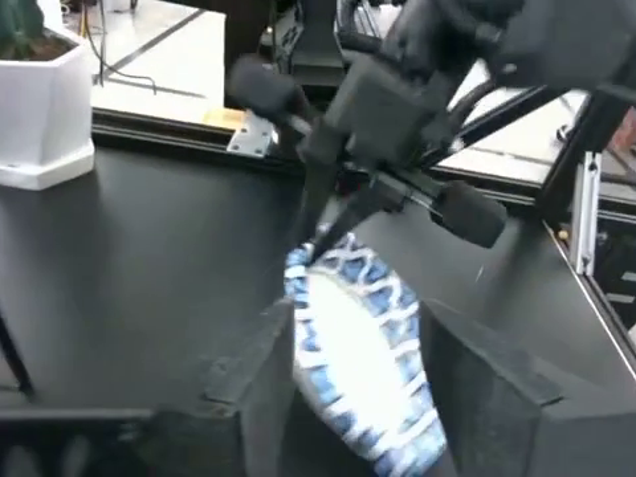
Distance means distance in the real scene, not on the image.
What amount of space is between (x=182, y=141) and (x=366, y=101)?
0.42 meters

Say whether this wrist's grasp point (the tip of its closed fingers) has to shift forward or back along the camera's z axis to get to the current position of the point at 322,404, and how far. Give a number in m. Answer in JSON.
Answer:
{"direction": "forward", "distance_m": 0.133}

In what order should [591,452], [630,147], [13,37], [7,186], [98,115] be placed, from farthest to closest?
[630,147], [98,115], [7,186], [13,37], [591,452]

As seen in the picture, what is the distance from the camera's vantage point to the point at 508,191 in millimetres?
628

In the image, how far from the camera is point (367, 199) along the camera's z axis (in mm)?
266

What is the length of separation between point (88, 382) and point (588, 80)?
365mm

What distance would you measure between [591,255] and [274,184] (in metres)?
0.41

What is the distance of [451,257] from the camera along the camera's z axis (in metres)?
0.50

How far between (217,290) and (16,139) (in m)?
0.27

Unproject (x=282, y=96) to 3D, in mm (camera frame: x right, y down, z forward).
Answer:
(-21, -87, 263)

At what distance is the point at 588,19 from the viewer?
18.7cm

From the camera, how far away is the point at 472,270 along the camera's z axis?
1.596 ft

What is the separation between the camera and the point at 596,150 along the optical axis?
1.771ft

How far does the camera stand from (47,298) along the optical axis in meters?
0.36

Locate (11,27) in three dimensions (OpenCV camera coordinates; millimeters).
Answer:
(-292, -201, 407)

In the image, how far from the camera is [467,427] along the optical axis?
77 mm

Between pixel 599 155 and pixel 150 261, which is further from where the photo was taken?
pixel 599 155

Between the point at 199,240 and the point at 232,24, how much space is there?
64.4 centimetres

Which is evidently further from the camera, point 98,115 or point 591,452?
point 98,115

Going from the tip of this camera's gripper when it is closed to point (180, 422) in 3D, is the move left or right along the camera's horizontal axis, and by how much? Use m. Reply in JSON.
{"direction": "left", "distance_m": 0.022}

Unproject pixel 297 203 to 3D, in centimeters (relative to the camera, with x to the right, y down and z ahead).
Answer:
(-2.5, -4.4, 53.5)

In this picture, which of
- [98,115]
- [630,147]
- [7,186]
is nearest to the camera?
[7,186]

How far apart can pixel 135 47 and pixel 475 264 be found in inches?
133.58

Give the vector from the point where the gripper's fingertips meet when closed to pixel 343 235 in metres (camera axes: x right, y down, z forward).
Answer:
(0.006, -0.022, 0.169)

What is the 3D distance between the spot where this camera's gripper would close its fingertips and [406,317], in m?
0.20

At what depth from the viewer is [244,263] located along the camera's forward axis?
0.44m

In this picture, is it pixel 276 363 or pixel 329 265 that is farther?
pixel 329 265
